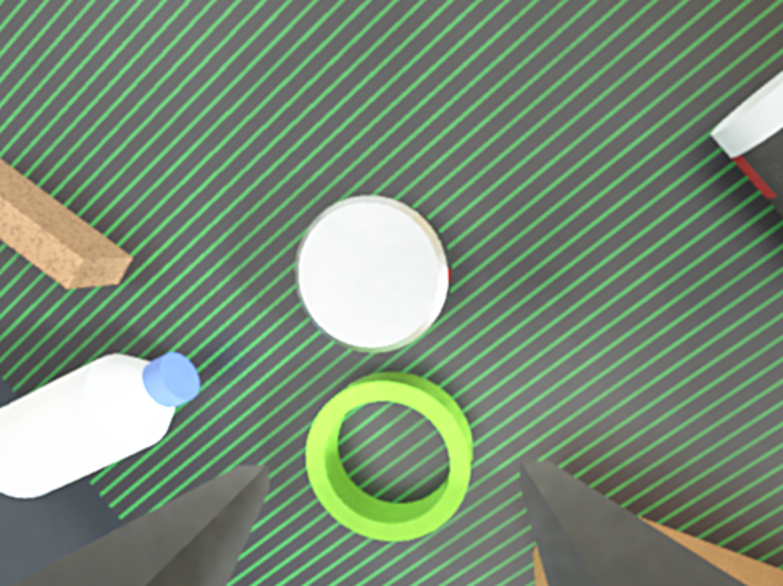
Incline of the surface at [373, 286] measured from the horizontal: 0°
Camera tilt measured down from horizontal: 76°
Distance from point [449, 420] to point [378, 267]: 3.7 inches
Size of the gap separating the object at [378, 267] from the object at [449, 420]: 0.7 inches
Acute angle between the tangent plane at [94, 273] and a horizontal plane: 90°
